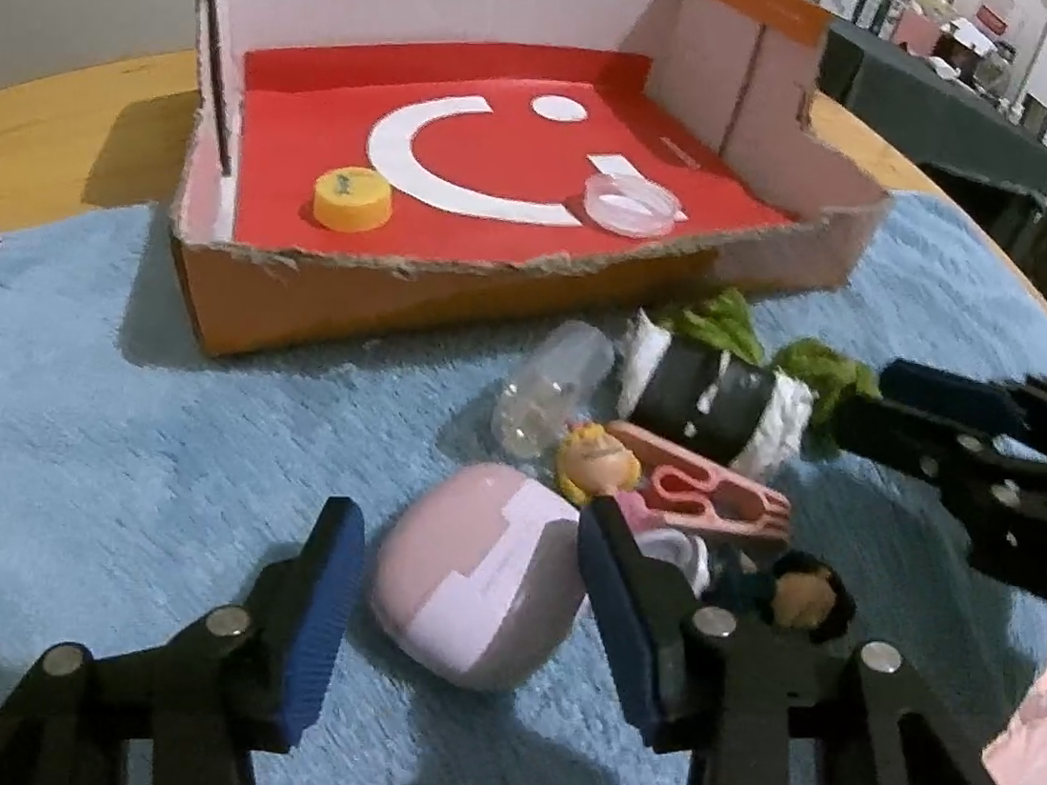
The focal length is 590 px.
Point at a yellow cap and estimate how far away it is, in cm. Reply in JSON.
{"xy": [352, 198], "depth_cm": 20.8}
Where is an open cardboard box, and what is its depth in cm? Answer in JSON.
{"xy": [430, 293], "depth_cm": 16.1}
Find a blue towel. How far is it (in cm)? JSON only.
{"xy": [40, 513], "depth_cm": 12.7}
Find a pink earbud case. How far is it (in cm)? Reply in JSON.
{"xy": [478, 593], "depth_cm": 9.7}
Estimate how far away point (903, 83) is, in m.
0.741
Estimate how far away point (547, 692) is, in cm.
11.9
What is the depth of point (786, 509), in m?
0.148
